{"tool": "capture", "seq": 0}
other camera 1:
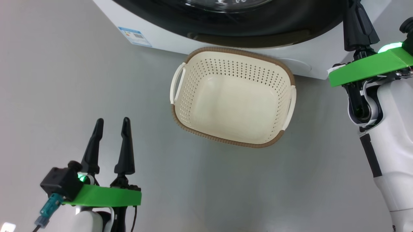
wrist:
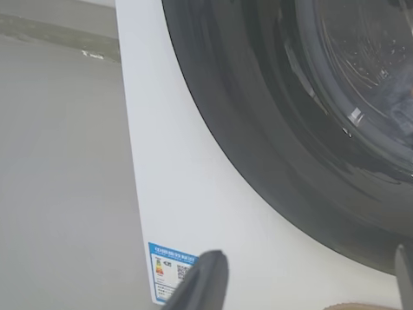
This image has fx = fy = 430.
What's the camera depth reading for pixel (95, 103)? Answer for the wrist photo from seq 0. 117.2 cm.
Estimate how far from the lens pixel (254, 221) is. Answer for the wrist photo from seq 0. 46.3 cm.
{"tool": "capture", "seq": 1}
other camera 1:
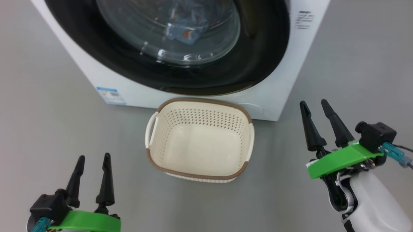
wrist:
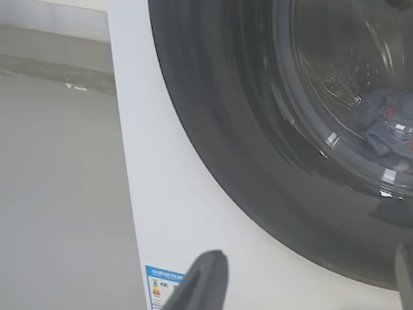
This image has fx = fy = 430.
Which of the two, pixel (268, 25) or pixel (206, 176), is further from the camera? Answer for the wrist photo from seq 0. Pixel (206, 176).
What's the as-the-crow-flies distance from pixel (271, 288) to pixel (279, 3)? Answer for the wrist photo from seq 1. 32.8 cm.
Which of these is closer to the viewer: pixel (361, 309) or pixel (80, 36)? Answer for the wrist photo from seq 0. Pixel (361, 309).
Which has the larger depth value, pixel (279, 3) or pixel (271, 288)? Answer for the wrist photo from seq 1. Pixel (271, 288).
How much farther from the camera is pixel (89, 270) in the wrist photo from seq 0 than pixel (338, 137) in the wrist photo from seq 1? 28.4 cm.
